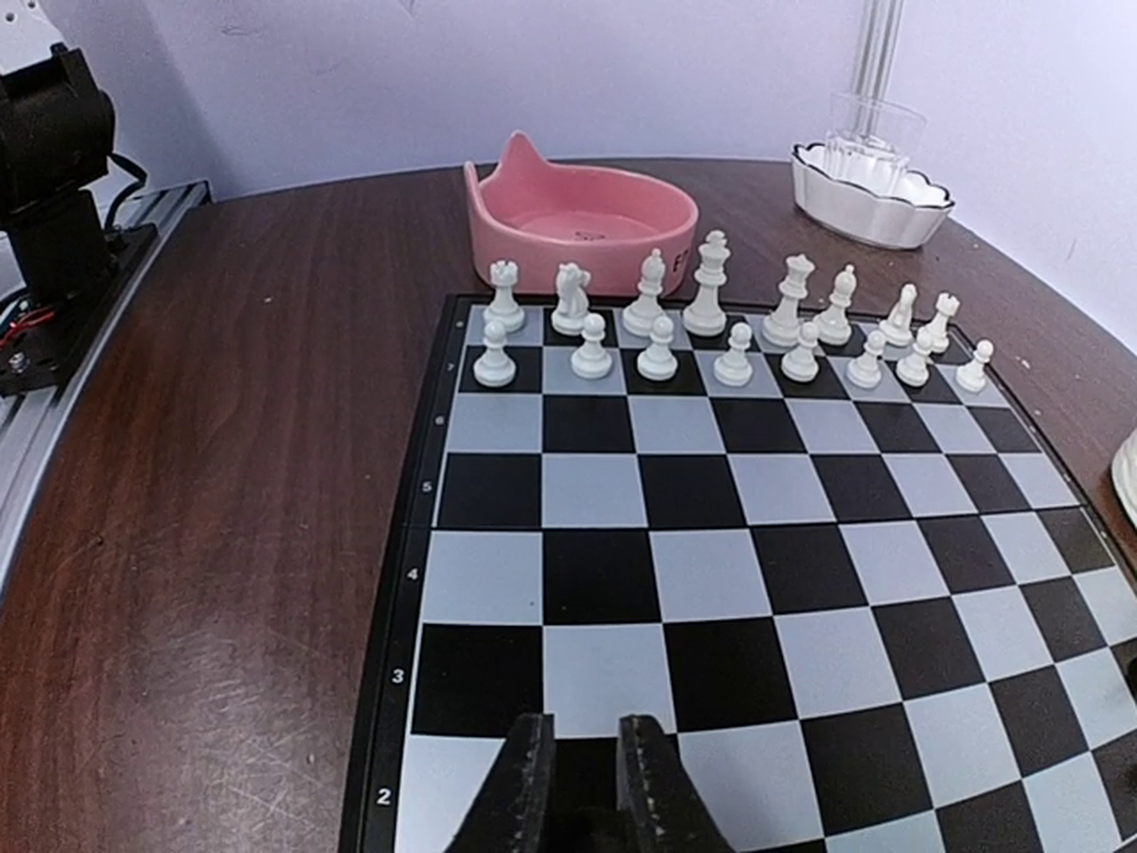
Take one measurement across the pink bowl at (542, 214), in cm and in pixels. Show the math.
Physical size ~ 11.8 cm
Opposite edges: (468, 196), (686, 261)
Size in pixels = sqrt((686 - 468)**2 + (261 - 196)**2) = 227 px
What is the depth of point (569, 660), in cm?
14.3
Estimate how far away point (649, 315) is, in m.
0.253
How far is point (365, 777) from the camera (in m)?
0.115
